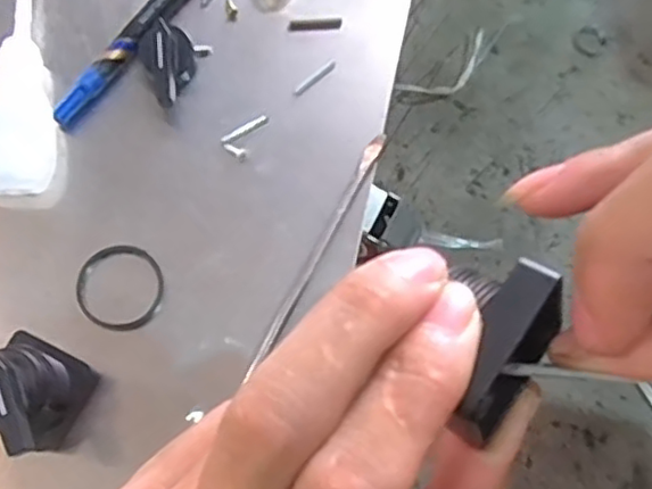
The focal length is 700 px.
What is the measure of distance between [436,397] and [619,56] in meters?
0.746

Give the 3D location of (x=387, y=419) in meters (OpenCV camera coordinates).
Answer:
(0.011, 0.031, 0.123)

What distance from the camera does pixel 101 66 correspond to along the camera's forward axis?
11.82 inches

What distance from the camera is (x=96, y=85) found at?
0.980 feet

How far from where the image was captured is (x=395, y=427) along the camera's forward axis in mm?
122

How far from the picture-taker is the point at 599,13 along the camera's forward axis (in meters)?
0.793

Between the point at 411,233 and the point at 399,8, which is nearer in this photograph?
the point at 399,8

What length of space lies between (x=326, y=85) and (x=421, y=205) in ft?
1.313

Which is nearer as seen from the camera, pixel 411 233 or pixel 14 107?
pixel 14 107

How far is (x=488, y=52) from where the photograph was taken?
0.765 metres

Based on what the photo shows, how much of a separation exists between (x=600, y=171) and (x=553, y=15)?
0.687 meters

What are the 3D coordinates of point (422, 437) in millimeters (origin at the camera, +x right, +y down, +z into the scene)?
(17, 35, 123)

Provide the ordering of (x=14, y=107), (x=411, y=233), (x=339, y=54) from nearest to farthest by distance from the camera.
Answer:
(x=14, y=107)
(x=339, y=54)
(x=411, y=233)

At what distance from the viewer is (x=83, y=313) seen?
0.270 m

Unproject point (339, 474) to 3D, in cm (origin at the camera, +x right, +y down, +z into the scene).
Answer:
(0.2, 4.0, 11.6)

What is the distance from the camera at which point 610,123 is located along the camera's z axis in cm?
75.5

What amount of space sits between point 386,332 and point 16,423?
0.144 metres

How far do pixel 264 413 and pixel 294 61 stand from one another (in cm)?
22.9

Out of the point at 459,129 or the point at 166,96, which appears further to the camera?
the point at 459,129

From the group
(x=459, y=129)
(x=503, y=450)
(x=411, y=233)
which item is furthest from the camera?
(x=459, y=129)

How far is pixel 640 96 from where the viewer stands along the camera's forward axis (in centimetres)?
76.9

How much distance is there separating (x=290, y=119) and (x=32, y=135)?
107mm

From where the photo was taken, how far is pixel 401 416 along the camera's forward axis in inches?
4.86
